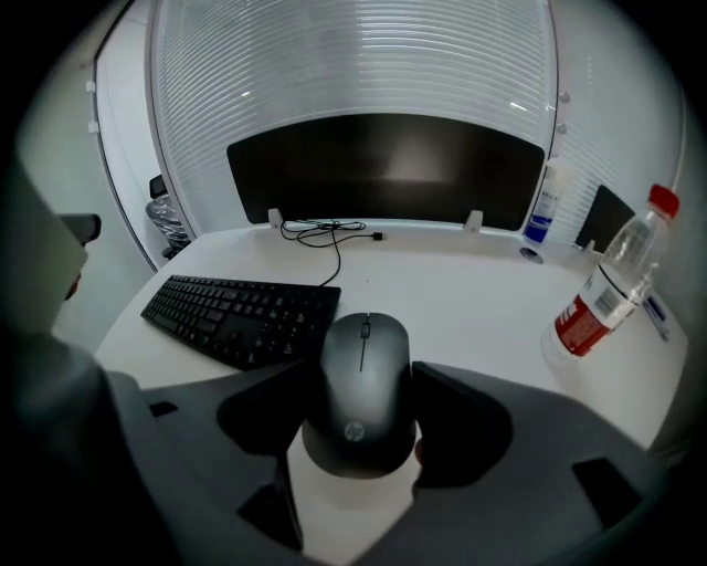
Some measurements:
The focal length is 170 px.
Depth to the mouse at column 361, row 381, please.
0.08 m
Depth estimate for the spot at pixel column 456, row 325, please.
0.19 m
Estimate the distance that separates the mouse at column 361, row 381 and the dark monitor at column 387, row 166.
0.39 m
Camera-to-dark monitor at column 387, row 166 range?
0.32 m
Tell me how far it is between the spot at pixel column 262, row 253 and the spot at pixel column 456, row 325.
0.40 m
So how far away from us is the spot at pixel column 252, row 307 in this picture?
0.20 m
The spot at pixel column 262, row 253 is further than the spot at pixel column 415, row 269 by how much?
0.07 m
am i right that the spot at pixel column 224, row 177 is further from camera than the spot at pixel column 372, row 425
yes
